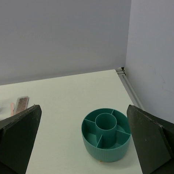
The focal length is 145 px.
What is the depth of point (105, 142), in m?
0.428
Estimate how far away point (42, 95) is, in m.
0.713
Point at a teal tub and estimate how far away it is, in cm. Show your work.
Position in the image: (104, 155)
Edge pixels: (100, 108), (113, 161)
Size in pixels = sqrt((113 - 100)^2 + (161 - 108)^2) = 55 px
True size: about 16.2 cm
Depth = focal length * true size / size in pixels = 145 * 16.2 / 55 = 42.7 cm
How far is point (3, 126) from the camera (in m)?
0.087
